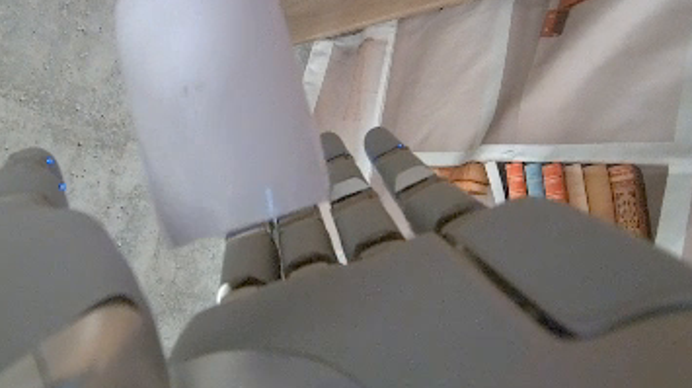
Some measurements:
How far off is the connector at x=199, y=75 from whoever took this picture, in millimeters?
70
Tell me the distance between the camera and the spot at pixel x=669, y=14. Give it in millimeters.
479
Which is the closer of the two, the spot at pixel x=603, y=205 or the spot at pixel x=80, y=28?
spot at pixel x=603, y=205
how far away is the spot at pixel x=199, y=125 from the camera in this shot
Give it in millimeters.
70
